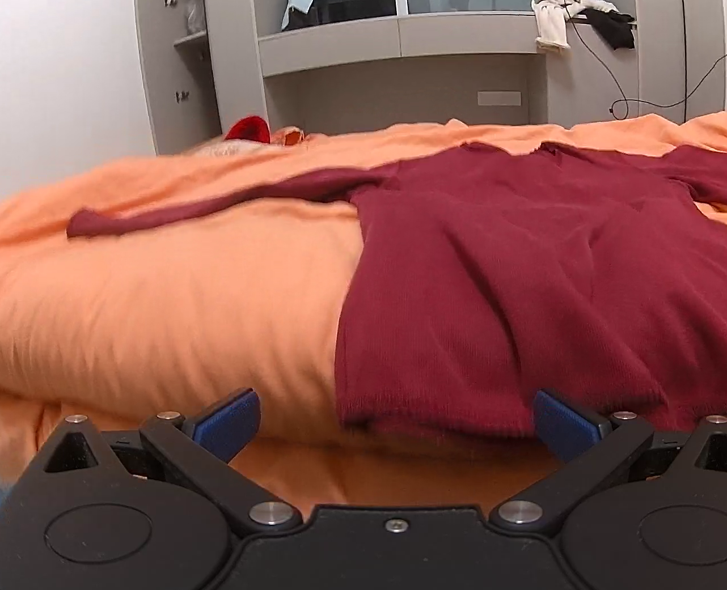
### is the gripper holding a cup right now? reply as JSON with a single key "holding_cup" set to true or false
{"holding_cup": false}

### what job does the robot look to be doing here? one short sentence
It looks to be handling a garment laid out flat, probably to fold it.

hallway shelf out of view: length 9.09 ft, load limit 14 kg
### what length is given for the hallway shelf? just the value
9.09 ft

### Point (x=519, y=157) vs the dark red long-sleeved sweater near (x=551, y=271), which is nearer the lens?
the dark red long-sleeved sweater near (x=551, y=271)

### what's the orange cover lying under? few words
the dark red sweater

